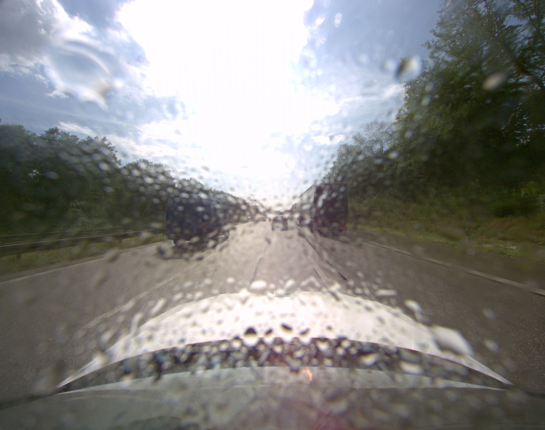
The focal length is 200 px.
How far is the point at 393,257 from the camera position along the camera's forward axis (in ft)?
22.7

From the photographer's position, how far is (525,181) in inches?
492

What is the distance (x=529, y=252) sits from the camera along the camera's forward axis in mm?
7290

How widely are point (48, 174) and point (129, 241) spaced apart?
3164cm

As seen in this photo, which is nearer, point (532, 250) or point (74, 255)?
point (74, 255)

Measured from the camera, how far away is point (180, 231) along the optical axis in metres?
9.10

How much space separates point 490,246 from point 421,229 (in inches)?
310

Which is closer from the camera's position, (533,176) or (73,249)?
(73,249)

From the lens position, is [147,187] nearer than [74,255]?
No

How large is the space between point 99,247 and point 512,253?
53.8 ft

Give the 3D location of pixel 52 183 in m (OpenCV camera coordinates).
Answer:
(-36.89, -4.97, 33.54)

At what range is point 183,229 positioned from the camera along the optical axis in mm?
9111

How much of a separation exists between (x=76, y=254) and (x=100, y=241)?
1289 millimetres

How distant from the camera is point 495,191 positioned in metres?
12.2

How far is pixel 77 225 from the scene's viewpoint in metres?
32.2

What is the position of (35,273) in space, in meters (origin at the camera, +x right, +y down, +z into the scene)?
(-7.01, 1.72, 5.93)

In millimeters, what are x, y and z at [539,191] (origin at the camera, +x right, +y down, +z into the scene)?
(13948, -1157, 10829)

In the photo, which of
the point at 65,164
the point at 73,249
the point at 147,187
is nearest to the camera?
the point at 73,249

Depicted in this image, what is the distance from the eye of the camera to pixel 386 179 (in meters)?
27.2

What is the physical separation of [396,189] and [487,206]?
37.7 feet

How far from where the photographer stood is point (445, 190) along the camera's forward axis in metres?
19.3

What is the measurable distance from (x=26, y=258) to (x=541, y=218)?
20628 mm

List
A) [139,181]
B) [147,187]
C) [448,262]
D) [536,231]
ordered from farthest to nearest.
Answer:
[147,187], [139,181], [536,231], [448,262]
